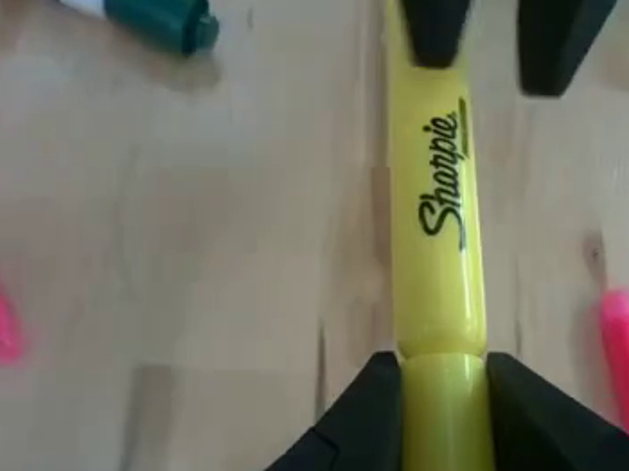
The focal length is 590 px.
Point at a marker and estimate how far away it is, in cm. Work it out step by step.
Location: (439, 274)
Edge pixels: (392, 259), (480, 255)
Apparent size = √((480 − 392)² + (259 − 255)²) = 88 px
Actual size ≈ 1.6 cm
Depth = focal length × actual size ÷ apparent size = 590 × 1.6 ÷ 88 = 10.7 cm
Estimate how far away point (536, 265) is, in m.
0.176
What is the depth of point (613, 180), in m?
0.195
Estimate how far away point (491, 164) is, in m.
0.184
